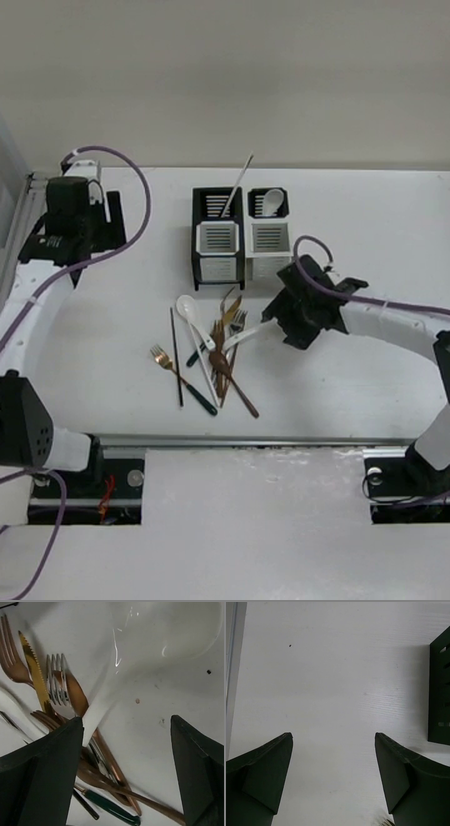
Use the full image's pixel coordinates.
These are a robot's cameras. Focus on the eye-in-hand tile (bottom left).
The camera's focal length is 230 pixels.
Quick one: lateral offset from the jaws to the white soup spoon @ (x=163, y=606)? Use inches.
Roughly 0.9 inches right for the white soup spoon @ (x=163, y=606).
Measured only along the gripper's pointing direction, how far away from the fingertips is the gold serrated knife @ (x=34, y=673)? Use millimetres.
That'd be 66 millimetres.
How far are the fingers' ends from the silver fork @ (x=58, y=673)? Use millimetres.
Estimated at 89 millimetres.
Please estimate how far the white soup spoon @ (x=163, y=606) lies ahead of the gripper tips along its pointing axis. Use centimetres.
That'd be 4.9 centimetres.
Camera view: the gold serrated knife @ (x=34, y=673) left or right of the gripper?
The answer is left.
